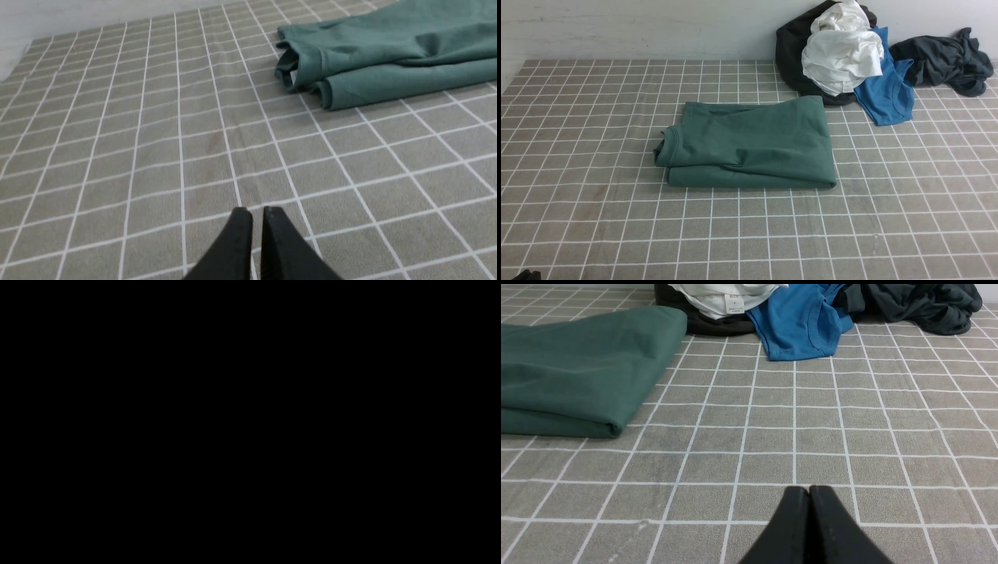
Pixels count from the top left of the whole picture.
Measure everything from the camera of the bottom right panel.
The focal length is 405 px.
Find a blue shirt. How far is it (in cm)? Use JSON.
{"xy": [798, 317], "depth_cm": 57.2}
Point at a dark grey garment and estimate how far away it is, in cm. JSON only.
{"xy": [908, 284], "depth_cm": 63.7}
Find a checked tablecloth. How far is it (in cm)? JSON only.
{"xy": [904, 429], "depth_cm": 41.8}
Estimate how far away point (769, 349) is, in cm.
53.6
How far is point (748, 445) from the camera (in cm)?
37.6
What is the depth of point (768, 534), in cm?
8.7
